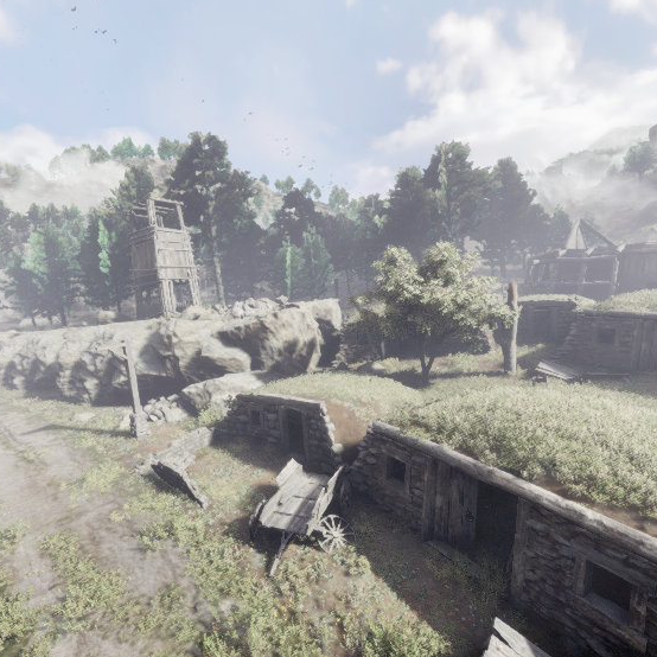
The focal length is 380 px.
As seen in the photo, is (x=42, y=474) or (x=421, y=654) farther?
(x=42, y=474)

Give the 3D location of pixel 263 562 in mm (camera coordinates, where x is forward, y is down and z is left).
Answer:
(10079, 6323, 1771)

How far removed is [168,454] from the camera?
15.4 m

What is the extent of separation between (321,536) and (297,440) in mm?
6394

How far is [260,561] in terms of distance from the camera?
10174 millimetres

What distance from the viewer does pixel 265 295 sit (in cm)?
7014

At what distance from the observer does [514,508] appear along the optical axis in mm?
11851

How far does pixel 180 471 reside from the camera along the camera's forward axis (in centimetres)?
1319

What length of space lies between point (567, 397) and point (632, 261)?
31.0 m

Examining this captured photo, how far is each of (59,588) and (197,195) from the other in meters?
32.2

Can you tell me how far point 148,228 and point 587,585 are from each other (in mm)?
29816

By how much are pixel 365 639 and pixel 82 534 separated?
352 inches

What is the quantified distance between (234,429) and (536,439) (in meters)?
12.6

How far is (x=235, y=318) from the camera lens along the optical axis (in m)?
24.3

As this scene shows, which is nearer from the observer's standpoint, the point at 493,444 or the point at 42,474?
the point at 493,444

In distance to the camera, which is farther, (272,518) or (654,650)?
(272,518)

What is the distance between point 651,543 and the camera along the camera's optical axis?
6.90 meters

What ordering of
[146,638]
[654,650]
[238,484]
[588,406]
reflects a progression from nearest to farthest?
[654,650], [146,638], [588,406], [238,484]

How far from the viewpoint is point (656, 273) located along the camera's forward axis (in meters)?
34.4

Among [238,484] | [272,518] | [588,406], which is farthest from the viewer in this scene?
[238,484]

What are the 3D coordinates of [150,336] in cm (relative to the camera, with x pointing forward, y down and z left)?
(2391, 50, 1159)

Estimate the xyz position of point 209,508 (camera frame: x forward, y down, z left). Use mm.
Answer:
(12482, 6046, 4040)

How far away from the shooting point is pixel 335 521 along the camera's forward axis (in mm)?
11741
